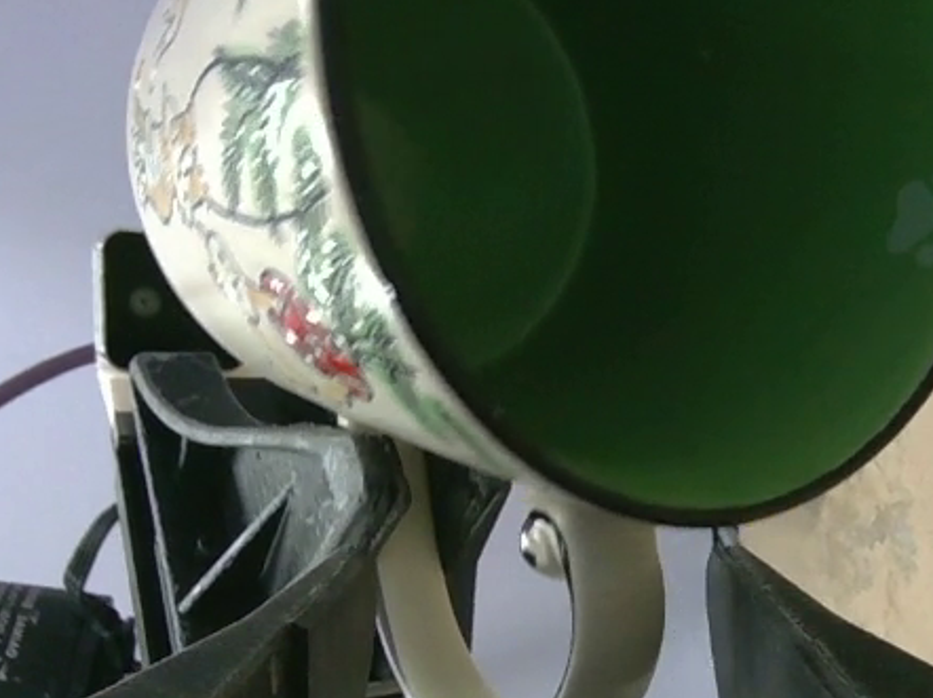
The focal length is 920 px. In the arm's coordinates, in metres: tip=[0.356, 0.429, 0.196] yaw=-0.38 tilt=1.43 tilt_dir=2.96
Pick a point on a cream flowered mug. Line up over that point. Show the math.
Cream flowered mug: pixel (575, 192)
Where the gripper would land: right of the picture
Gap right in the picture ~ -0.069 m
Gap up in the picture ~ 0.010 m
Picture right, in the arm's axes = (cos(yaw), sin(yaw)) = (cos(-0.38), sin(-0.38)) = (0.929, -0.371)
Picture up, in the arm's axes = (-sin(yaw), cos(yaw)) = (0.371, 0.929)
Move = gap right * picture right + gap up * picture up = -0.069 * (0.929, -0.371) + 0.010 * (0.371, 0.929) = (-0.060, 0.035) m
Goal = tip + move = (0.356, 0.429) + (-0.060, 0.035) = (0.296, 0.464) m
Length of the move = sqrt((-0.060)**2 + 0.035**2) = 0.069 m
Already lined up (within 0.02 m)? 0.069 >= 0.02, so no
